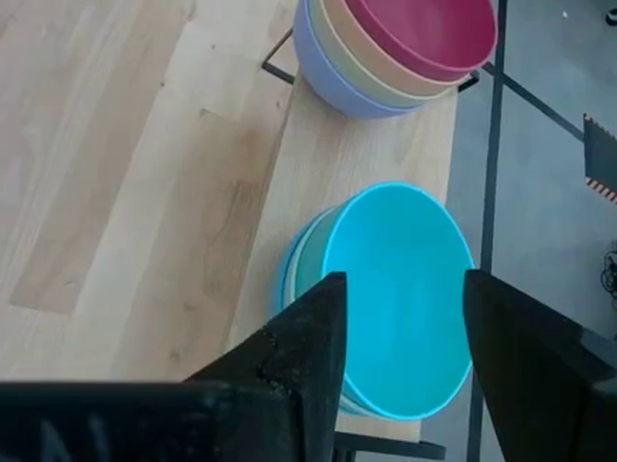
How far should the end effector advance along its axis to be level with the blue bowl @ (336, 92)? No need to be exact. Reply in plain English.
Something like 12 inches.
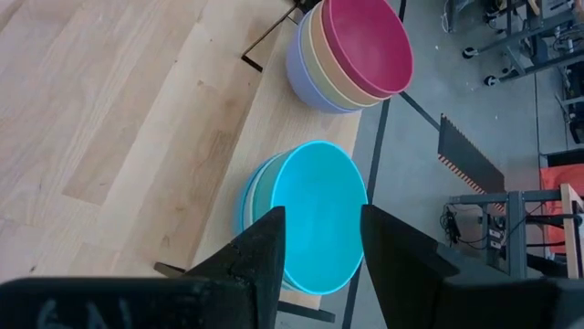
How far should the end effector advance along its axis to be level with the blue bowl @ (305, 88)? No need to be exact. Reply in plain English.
Something like 12 inches.
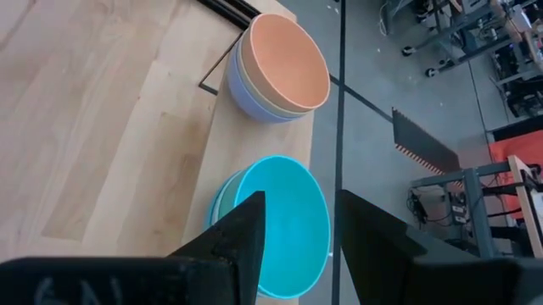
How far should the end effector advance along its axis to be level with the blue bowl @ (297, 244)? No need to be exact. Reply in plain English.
Something like 8 inches.
